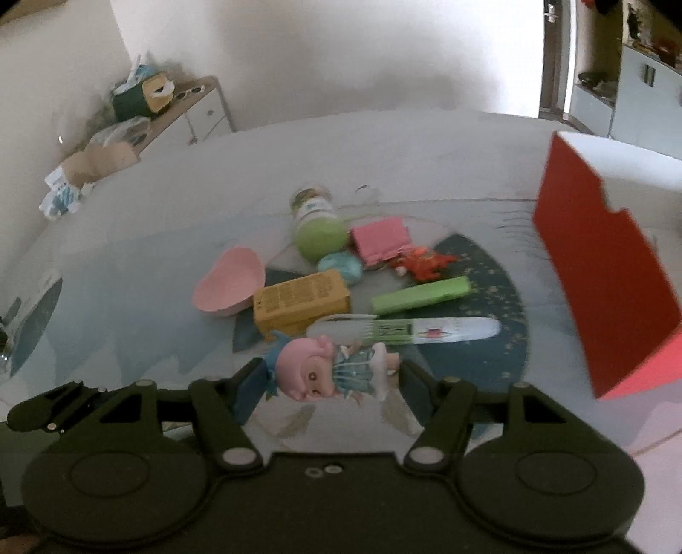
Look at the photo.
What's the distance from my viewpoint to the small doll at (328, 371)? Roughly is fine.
By my estimate, the small doll at (328, 371) is 5 inches from the camera.
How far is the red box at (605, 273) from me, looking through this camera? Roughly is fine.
The camera's distance to the red box at (605, 273) comes out to 6 inches.
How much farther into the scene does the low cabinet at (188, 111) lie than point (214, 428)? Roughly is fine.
The low cabinet at (188, 111) sits deeper in the scene than point (214, 428), by 29 inches.
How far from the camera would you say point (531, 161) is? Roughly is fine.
Point (531, 161) sits 14 inches from the camera.
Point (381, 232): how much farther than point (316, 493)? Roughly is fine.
Along the optical axis, point (381, 232) lies beyond point (316, 493) by 8 inches.
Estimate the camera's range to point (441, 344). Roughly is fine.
The distance from the camera to point (441, 344) is 9 inches.
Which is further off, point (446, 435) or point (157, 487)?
Of point (446, 435) and point (157, 487), the one with the larger depth is point (446, 435).
